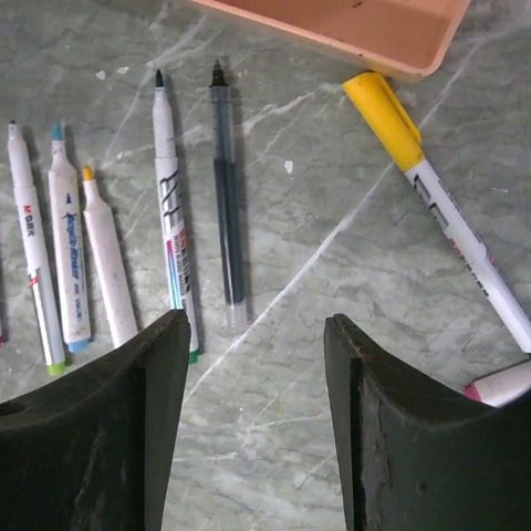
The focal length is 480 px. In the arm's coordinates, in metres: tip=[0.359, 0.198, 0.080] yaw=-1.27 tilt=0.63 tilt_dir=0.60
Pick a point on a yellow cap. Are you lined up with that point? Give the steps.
Yellow cap: pixel (368, 91)
Where the gripper would land, going straight down: (297, 262)
Offset right in the picture ≈ 0.029 m
Offset up in the picture ≈ 0.072 m
Picture right, in the arm's axes = (cos(yaw), sin(yaw)) = (cos(-1.27), sin(-1.27)) = (0.296, -0.955)
Picture up, in the arm's axes = (-sin(yaw), cos(yaw)) = (0.955, 0.296)
Move = offset right × picture right + offset up × picture up = 0.029 × (0.296, -0.955) + 0.072 × (0.955, 0.296) = (0.077, -0.006) m
Goal = tip + move = (0.359, 0.198) + (0.077, -0.006) = (0.436, 0.192) m
Length of the move = √(0.077² + (-0.006)²) = 0.077 m
Lined up (within 0.02 m)? 0.077 ≥ 0.02, so no
